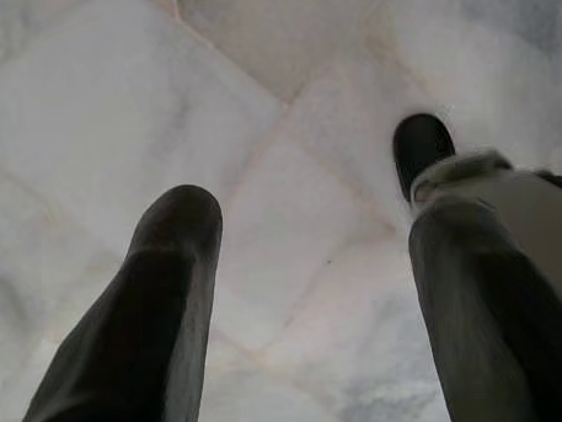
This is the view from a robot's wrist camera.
quick q: the spot at column 16, row 304 farther from cam than the spot at column 526, row 46?
[a] No
[b] Yes
=> b
Is the marble floor at column 70, row 90 more distant from the camera than 88 centimeters?
[a] Yes
[b] No
=> b
Find the distance between the spot at column 59, row 52 and the camera.
[a] 61.7 centimeters
[b] 102.2 centimeters
=> a
Tell me the distance between the camera and the spot at column 249, row 116.
[a] 27.8 centimeters
[b] 61.6 centimeters
[c] 41.4 centimeters
[d] 91.5 centimeters
=> b
I want to know how far the spot at column 268, row 343 is from the camera.
[a] 97.6 centimeters
[b] 67.6 centimeters
=> b
